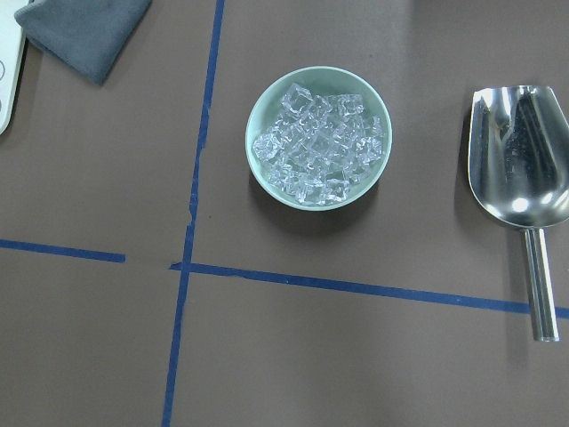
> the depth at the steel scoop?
383 mm
